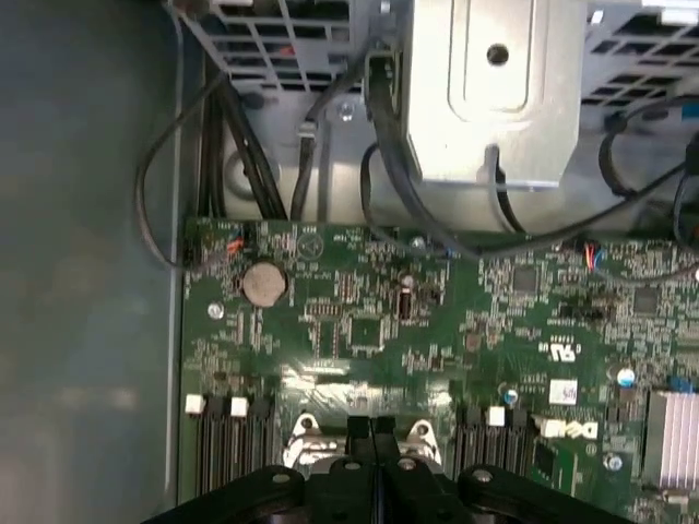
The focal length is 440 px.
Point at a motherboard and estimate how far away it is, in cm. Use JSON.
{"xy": [544, 370], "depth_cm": 20.6}
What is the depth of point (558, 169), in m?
0.121
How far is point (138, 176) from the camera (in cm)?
16.3
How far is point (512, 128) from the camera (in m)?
0.121
